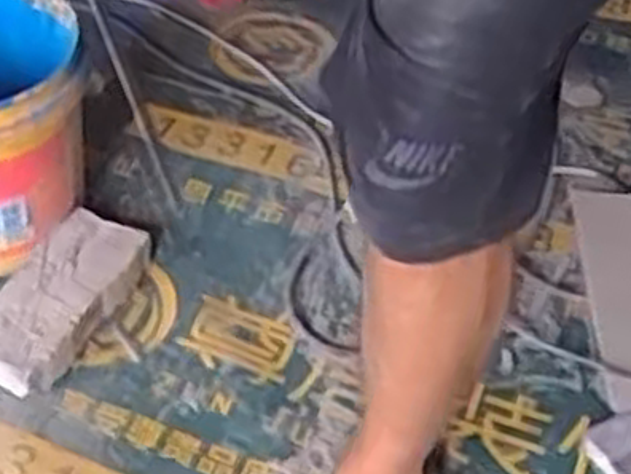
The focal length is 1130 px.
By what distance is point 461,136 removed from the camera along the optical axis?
633mm

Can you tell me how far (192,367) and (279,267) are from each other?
175 mm

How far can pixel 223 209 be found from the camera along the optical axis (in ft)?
4.25

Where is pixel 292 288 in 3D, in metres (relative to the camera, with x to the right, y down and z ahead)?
(-0.025, 0.054, 1.221)

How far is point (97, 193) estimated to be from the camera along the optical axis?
1305 mm

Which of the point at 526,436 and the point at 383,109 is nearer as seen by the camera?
the point at 383,109

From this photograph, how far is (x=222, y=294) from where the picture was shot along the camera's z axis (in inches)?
47.46

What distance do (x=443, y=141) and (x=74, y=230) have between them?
0.65 m

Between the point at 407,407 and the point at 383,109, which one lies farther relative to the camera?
the point at 407,407

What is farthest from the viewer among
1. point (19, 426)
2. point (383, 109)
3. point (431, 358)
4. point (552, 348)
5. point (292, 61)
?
point (292, 61)

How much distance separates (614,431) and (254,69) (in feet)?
2.13

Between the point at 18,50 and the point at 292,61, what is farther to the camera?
the point at 292,61

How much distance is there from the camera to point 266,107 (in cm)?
142.6

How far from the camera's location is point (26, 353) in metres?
1.07

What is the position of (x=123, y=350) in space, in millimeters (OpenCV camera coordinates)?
(-193, 114, 1137)

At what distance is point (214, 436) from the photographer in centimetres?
107.9

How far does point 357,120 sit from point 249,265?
60.5cm

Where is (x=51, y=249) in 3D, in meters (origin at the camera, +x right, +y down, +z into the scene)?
(-0.276, 0.014, 1.174)

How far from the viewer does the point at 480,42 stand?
1.994ft

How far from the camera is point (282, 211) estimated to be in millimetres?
1311

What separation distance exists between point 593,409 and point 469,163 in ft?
1.79

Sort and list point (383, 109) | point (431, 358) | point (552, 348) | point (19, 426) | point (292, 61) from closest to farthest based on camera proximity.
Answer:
1. point (383, 109)
2. point (431, 358)
3. point (19, 426)
4. point (552, 348)
5. point (292, 61)
